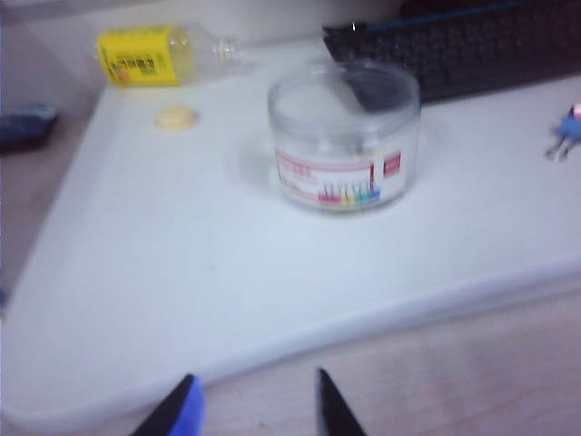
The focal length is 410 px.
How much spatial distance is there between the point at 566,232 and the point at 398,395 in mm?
138

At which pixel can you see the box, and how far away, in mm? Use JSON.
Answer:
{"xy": [343, 137], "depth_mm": 239}

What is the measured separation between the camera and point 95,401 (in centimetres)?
19.4

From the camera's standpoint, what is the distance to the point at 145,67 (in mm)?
460

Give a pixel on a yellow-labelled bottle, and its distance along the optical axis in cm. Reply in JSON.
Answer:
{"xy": [154, 55], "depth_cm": 44.9}

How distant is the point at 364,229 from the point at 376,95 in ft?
0.342

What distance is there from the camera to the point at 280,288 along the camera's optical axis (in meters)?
0.234

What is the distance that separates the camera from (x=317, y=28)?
22.12 inches

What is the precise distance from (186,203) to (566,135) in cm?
29.3

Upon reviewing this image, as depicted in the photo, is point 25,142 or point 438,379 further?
point 25,142

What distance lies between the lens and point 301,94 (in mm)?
307

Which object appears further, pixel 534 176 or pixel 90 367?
pixel 534 176

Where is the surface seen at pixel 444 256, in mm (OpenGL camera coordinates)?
(85, -22, -240)

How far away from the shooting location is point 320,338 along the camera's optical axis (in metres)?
0.214

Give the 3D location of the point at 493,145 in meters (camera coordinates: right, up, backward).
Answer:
(0.151, 0.057, -0.319)

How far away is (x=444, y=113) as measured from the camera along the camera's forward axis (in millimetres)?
366

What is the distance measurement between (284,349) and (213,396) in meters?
0.072

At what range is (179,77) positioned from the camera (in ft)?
1.528

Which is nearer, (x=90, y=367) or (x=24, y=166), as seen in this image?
(x=90, y=367)
